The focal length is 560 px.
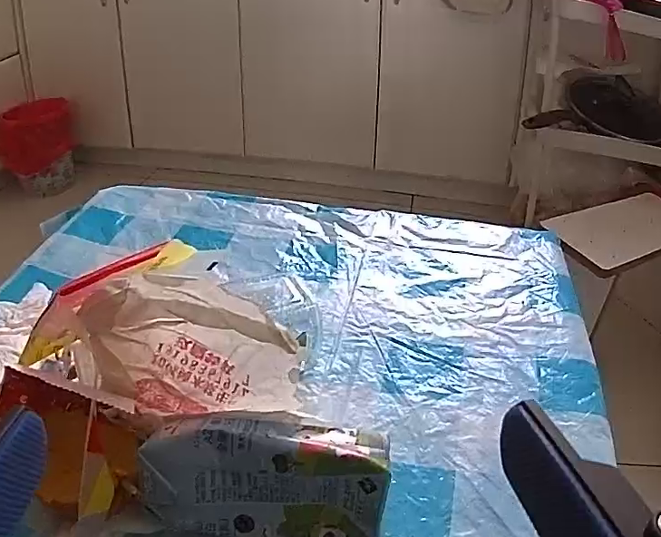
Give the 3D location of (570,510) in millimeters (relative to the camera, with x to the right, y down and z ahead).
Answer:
(42, 41, 83)

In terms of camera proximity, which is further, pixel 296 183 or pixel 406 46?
pixel 296 183

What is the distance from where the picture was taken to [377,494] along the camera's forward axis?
246 millimetres

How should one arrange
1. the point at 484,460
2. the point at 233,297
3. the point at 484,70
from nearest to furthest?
the point at 233,297
the point at 484,460
the point at 484,70

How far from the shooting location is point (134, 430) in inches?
10.04

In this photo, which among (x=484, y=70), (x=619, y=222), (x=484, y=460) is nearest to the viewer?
(x=484, y=460)

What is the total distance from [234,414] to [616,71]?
4.019ft

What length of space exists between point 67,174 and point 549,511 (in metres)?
1.66

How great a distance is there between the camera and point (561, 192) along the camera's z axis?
1.17 m

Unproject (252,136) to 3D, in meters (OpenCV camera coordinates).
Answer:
(-0.211, -0.363, 1.492)

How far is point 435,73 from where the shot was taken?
1290 mm

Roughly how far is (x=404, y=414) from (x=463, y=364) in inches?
2.66

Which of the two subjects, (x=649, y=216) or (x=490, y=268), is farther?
(x=649, y=216)

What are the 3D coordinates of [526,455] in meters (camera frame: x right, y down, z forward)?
(0.039, 0.036, 0.100)

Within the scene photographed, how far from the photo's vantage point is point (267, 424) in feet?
0.86

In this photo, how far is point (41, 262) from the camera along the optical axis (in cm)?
46.4

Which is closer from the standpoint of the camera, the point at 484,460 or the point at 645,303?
the point at 484,460

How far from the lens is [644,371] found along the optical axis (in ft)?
3.12

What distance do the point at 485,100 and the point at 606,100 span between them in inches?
12.17

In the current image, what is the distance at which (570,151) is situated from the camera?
112.1 cm

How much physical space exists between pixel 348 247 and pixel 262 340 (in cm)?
25.9

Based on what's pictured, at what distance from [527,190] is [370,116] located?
1.447 feet

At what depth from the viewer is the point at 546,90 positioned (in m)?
1.11
